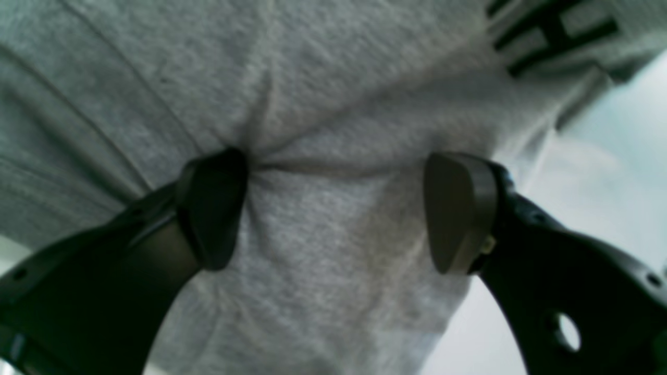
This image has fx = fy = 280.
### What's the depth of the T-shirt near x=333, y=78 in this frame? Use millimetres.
Around 97 millimetres

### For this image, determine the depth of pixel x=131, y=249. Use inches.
Around 2.4 inches

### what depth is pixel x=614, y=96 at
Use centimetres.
Around 12.3 centimetres

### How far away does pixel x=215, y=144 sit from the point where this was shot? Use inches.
Around 4.0 inches

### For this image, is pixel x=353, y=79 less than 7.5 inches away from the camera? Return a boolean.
True

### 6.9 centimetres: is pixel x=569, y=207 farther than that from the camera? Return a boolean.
True

